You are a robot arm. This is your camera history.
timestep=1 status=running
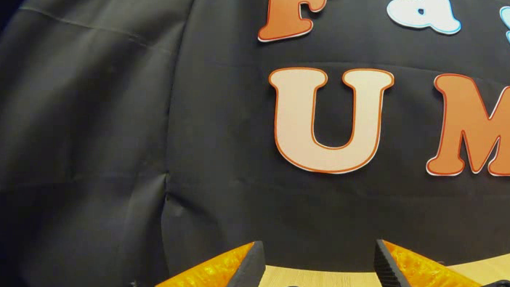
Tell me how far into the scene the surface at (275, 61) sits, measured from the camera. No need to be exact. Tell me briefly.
The camera is 625 millimeters from the surface at (275, 61).

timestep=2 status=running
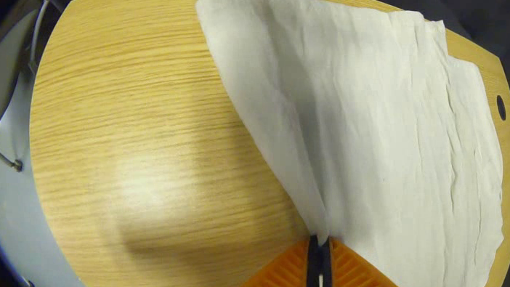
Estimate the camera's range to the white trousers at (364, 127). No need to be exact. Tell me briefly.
Roughly 147 millimeters from the viewpoint.

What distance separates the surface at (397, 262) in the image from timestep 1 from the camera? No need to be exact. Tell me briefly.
Roughly 95 millimeters from the viewpoint.

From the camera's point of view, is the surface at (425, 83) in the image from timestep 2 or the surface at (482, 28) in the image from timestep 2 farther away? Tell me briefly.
The surface at (482, 28) in the image from timestep 2, by depth.

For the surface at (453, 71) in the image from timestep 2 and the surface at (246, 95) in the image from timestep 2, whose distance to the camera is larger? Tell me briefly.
The surface at (453, 71) in the image from timestep 2 is further away.

